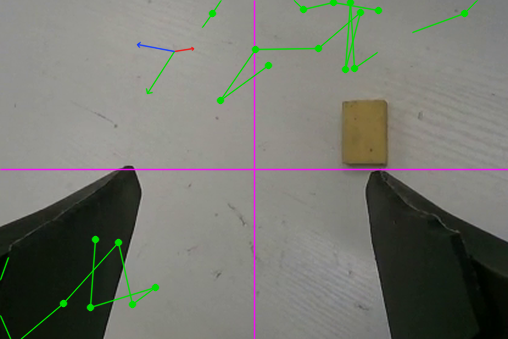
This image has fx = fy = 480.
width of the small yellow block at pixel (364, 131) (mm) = 22
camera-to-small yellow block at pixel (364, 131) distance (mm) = 242
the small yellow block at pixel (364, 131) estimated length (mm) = 32
